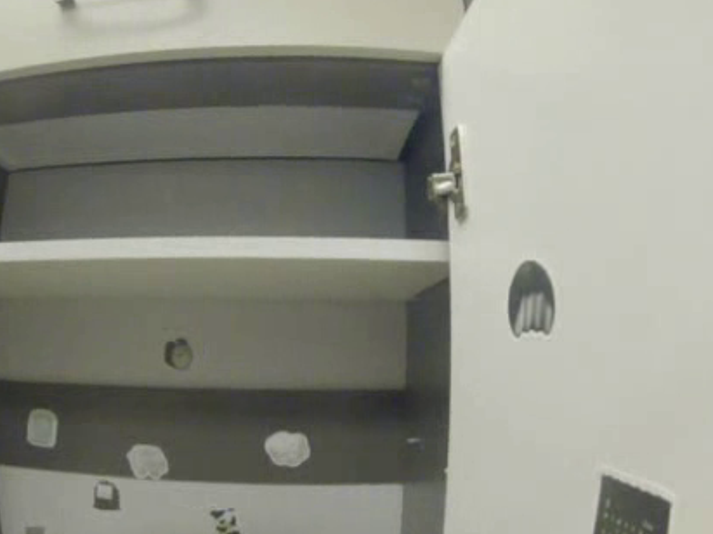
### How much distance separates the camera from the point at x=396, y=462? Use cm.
58.7 centimeters

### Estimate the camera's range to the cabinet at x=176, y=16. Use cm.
35.0 centimeters

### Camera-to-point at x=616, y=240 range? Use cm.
15.8 centimeters

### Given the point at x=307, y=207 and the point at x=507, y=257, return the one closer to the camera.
The point at x=507, y=257

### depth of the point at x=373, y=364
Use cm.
61.2 centimeters

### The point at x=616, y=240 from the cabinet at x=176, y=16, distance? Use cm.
34.4 centimeters

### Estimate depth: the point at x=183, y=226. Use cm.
60.8 centimeters

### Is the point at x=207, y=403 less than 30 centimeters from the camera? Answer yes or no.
No

